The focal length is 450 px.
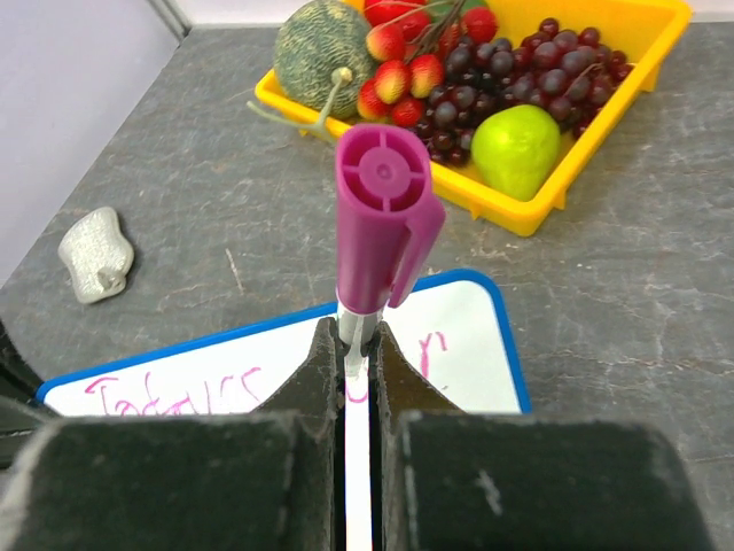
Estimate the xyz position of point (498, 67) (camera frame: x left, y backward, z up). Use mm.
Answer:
(-126, -421, 197)

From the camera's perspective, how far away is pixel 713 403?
0.298 metres

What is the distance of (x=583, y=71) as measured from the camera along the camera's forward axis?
37.8cm

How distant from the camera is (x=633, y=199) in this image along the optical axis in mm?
379

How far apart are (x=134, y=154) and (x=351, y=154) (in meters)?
0.718

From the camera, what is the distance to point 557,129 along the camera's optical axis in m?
0.376

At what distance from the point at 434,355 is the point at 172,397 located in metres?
0.160

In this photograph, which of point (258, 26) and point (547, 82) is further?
point (258, 26)

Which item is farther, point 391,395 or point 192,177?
point 192,177

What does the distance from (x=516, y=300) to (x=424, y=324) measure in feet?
0.530

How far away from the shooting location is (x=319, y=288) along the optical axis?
17.51 inches

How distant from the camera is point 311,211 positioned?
0.494 meters

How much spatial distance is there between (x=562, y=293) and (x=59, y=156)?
2.503ft

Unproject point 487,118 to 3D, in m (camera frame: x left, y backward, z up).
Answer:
(-0.107, -0.390, 0.137)

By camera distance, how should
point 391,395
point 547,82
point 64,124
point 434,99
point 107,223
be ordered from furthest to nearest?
point 64,124 > point 107,223 > point 434,99 > point 547,82 > point 391,395

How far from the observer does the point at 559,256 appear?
378mm

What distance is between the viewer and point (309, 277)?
455 millimetres

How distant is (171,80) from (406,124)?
0.470 metres

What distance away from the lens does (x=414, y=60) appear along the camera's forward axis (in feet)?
1.436

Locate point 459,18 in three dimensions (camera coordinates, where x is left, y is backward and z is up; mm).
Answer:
(-90, -422, 244)

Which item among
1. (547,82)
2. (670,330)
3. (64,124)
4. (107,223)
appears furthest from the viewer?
(64,124)

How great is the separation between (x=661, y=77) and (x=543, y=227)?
0.195 meters

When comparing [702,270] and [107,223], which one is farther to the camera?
[107,223]
